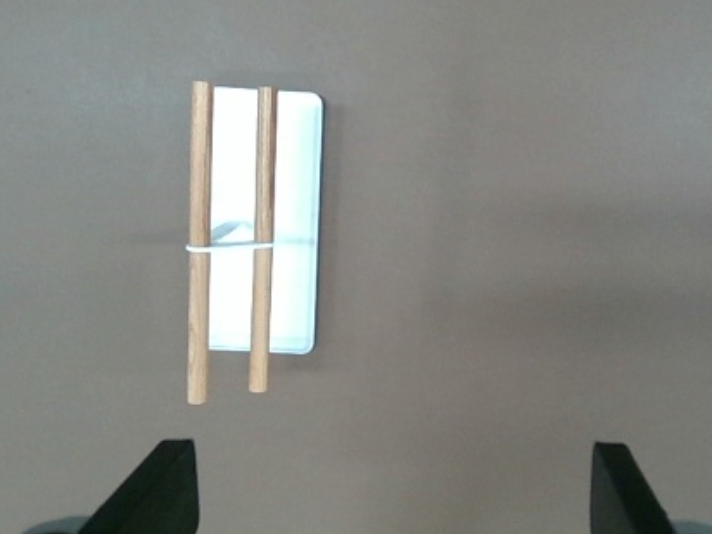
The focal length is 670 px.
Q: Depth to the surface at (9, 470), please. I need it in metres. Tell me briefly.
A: The camera sees the surface at (9, 470) at a depth of 0.689 metres.
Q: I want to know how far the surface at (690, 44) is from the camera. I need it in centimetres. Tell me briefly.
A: The surface at (690, 44) lies at roughly 57.3 centimetres from the camera.
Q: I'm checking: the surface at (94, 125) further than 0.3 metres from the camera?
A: yes
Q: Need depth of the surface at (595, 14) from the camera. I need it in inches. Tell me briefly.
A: From where the picture was taken, the surface at (595, 14) is about 22.6 inches away.
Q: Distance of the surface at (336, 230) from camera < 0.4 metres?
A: no
